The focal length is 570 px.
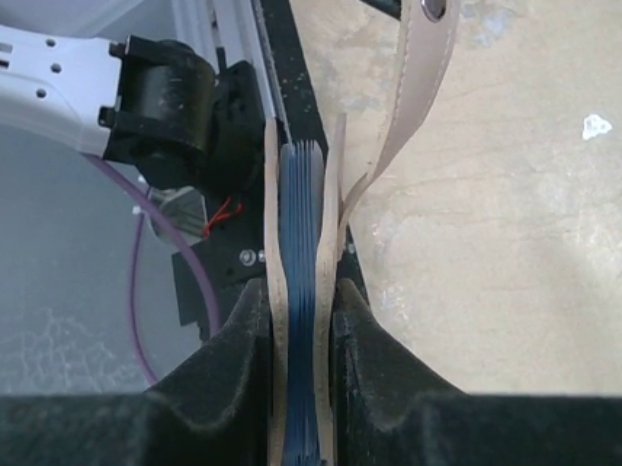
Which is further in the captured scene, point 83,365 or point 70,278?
point 70,278

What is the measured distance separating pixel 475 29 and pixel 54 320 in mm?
470

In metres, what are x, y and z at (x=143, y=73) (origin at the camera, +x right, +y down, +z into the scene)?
(-0.109, -0.104, 0.368)

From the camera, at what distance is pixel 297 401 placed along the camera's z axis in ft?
0.388

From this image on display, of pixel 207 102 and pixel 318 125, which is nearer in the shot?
pixel 207 102

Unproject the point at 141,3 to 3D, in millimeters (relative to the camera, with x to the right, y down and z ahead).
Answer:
(-190, -257, 632)

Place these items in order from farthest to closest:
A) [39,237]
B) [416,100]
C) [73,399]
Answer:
[39,237] → [416,100] → [73,399]

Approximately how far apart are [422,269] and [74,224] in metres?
0.374

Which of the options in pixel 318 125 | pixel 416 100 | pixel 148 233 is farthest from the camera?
pixel 148 233

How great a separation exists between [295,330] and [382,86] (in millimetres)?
363

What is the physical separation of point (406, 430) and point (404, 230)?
374mm

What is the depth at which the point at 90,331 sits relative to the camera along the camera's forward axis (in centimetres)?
53.6

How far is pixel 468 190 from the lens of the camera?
39.4 cm

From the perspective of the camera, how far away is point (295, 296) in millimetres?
118

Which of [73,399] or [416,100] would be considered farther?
[416,100]

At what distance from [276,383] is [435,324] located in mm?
289

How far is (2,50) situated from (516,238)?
336mm

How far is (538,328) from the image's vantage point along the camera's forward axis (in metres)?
0.350

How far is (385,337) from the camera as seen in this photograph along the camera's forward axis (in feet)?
0.333

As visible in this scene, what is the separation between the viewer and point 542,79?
387 mm

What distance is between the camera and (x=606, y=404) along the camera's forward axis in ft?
0.113

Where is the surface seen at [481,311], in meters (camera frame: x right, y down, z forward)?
(0.110, 0.051, 0.370)

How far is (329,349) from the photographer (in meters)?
0.119
